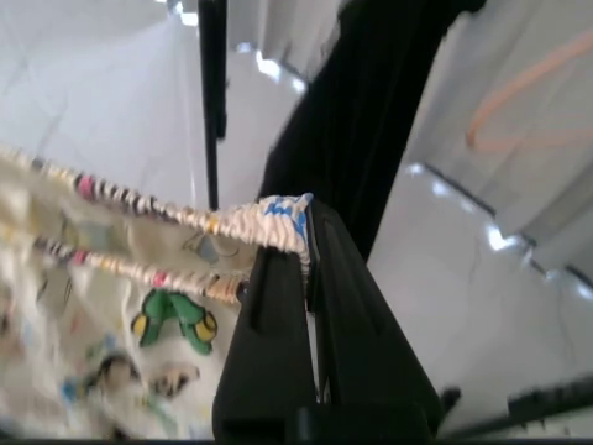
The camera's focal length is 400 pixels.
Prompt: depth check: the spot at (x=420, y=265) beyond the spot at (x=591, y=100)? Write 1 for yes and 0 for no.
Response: 1

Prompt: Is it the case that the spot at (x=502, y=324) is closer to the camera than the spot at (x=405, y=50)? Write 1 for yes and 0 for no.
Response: 0

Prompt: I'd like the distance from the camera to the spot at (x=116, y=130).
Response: That's 1.400m.

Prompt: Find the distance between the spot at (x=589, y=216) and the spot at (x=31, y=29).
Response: Roughly 2.165m.

